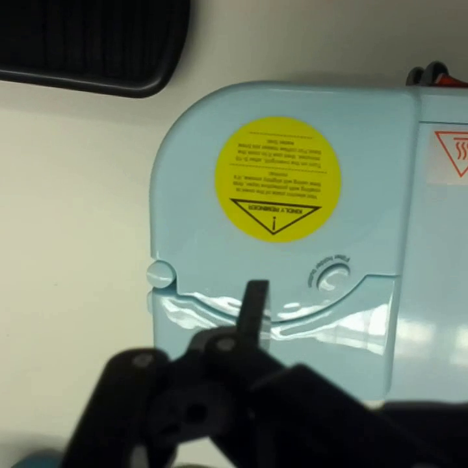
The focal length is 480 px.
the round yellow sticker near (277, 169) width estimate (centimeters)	6.4
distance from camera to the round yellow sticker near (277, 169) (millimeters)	243
